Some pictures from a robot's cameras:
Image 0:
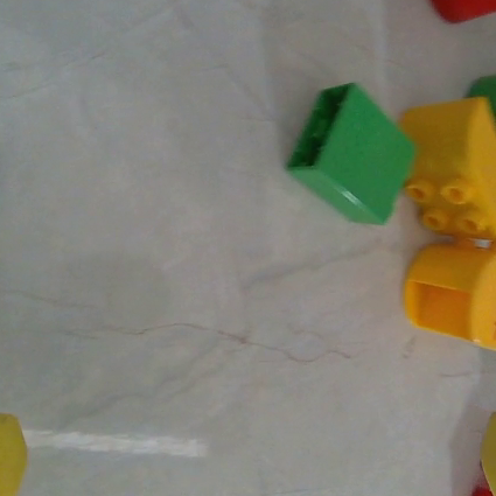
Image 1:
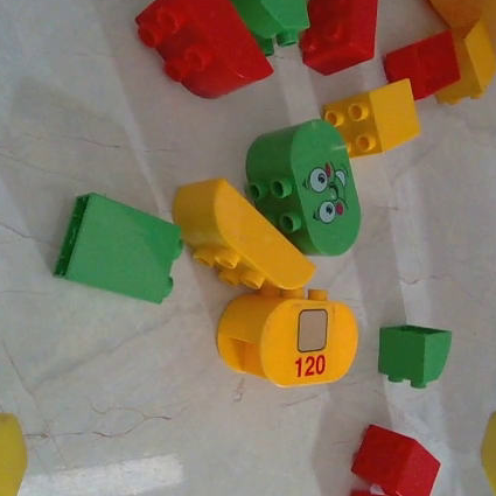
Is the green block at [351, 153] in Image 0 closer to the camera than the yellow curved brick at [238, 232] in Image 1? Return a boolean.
True
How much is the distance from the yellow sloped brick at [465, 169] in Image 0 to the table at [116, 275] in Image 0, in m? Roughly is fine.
0.12
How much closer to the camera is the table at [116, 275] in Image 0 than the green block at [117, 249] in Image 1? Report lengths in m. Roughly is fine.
0.04
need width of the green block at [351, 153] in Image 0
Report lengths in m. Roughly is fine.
0.04
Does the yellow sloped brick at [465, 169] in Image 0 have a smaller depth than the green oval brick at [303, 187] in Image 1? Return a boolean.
True
